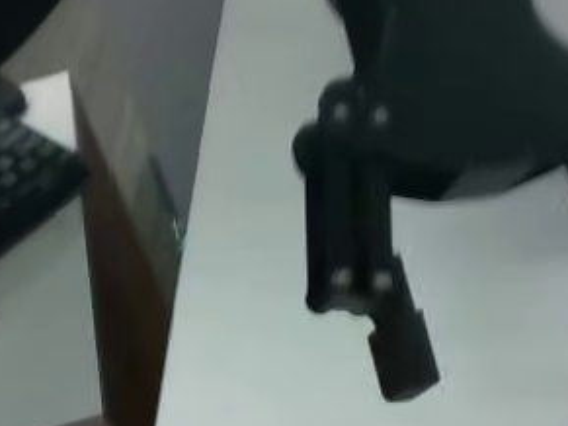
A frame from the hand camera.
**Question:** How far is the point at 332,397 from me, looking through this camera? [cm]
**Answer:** 42.3 cm

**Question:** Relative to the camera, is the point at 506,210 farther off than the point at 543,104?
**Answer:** yes

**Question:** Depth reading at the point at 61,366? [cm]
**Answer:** 73.7 cm

